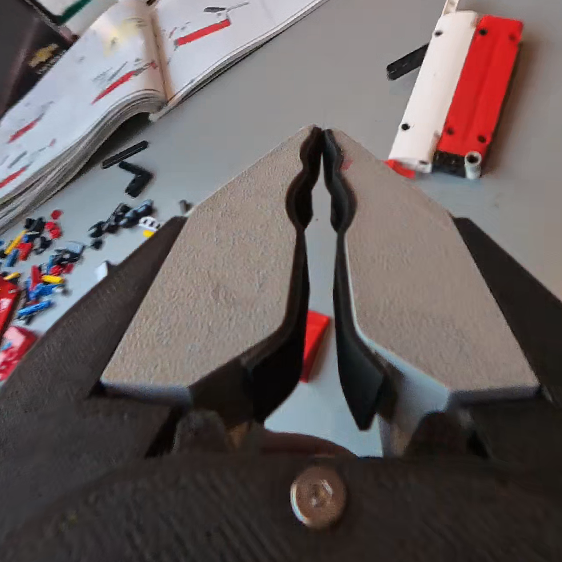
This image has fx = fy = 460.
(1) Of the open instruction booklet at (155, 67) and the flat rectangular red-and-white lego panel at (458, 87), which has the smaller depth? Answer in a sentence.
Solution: Of the open instruction booklet at (155, 67) and the flat rectangular red-and-white lego panel at (458, 87), the camera is closer to the flat rectangular red-and-white lego panel.
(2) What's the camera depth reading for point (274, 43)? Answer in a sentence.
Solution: From the lens, point (274, 43) is about 35.1 centimetres away.
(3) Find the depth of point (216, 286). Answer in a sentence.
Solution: Relative to the camera, point (216, 286) sits at a depth of 8.3 centimetres.
